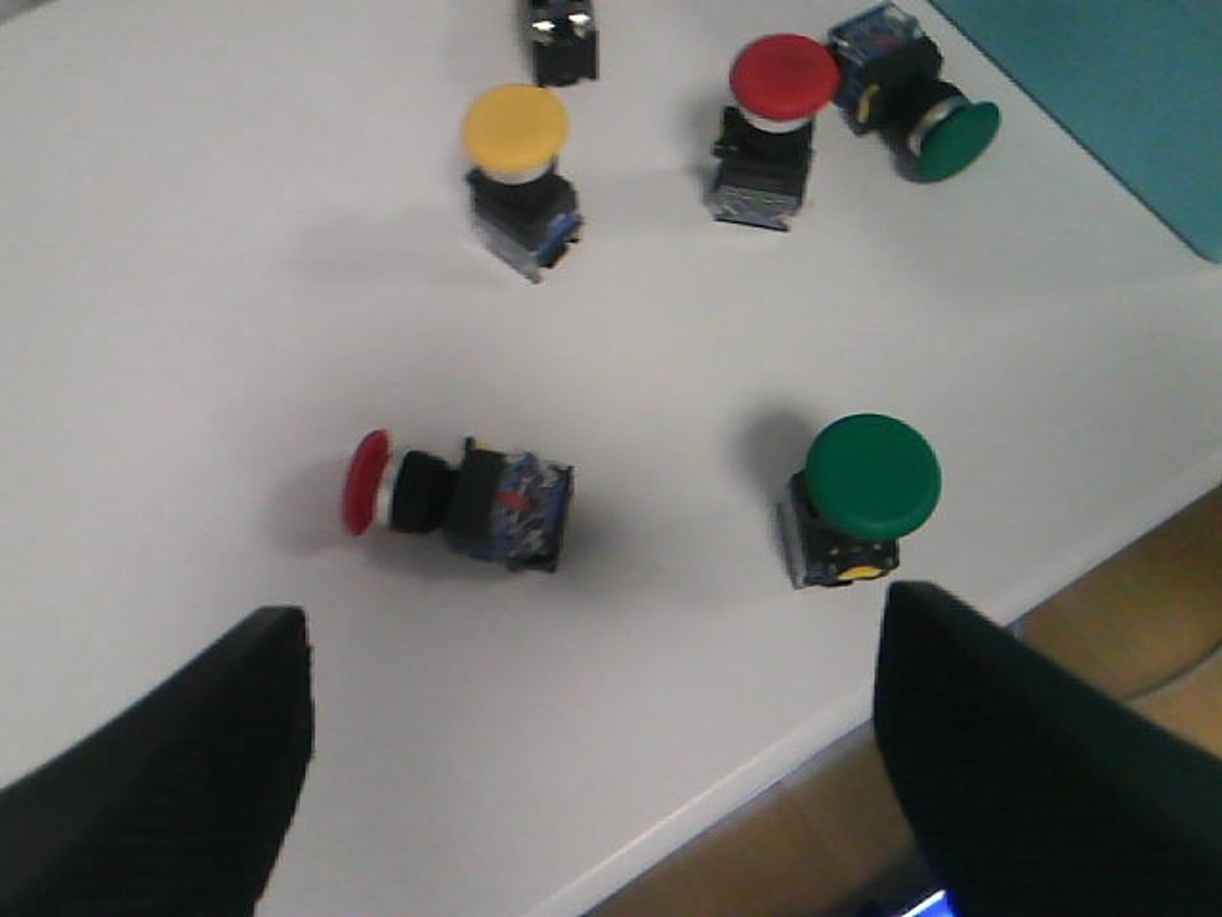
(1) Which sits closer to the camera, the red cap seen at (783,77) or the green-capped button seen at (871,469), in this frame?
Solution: green-capped button
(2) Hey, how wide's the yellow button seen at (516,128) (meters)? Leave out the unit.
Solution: 0.036
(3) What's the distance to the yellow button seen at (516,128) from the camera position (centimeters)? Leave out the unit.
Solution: 33.0
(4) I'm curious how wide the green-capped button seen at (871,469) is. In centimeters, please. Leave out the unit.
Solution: 3.8
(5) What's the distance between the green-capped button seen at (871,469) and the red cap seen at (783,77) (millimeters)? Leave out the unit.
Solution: 151
